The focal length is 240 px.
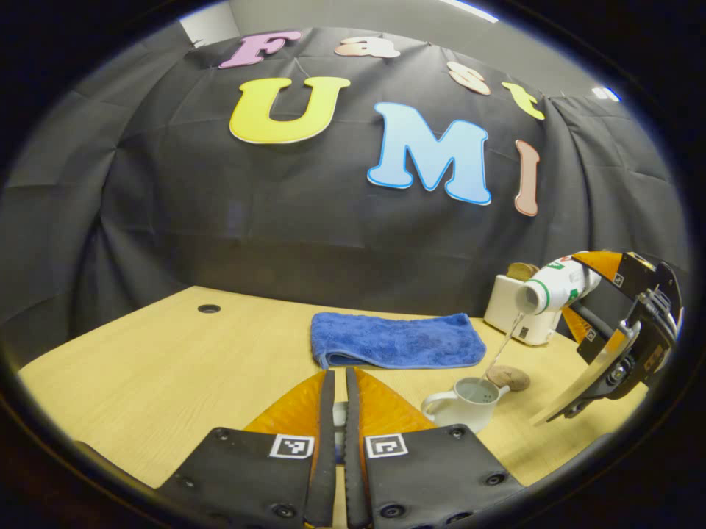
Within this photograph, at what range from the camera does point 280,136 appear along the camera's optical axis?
0.550 meters

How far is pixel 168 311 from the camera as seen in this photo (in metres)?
0.430

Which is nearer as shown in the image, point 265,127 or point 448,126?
point 265,127

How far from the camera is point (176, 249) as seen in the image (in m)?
0.586

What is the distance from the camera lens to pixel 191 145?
19.54 inches

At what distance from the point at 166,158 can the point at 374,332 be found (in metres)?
0.814

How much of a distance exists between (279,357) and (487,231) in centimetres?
71.3

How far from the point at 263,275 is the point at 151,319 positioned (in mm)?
360

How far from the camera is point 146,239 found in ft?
1.760

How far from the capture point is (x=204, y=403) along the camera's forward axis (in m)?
0.195

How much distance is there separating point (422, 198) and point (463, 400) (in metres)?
0.601

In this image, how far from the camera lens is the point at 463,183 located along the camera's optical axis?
640 millimetres

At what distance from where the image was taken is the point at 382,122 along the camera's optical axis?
598 mm

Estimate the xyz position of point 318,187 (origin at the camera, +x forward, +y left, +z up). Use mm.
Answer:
(623, 93, 242)

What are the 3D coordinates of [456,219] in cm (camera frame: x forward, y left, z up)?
(66.4, -31.5, 15.7)

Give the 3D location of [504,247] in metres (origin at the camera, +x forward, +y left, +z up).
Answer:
(0.697, -0.522, 0.068)

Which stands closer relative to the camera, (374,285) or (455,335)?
(455,335)

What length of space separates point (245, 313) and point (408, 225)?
1.684ft

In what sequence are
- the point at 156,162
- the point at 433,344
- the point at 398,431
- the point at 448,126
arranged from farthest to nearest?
the point at 448,126
the point at 156,162
the point at 433,344
the point at 398,431

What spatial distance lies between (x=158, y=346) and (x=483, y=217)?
0.912 metres

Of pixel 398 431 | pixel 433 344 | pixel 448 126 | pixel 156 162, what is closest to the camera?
pixel 398 431

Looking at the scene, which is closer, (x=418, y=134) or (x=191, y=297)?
(x=191, y=297)

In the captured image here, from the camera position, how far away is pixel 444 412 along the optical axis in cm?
19.6
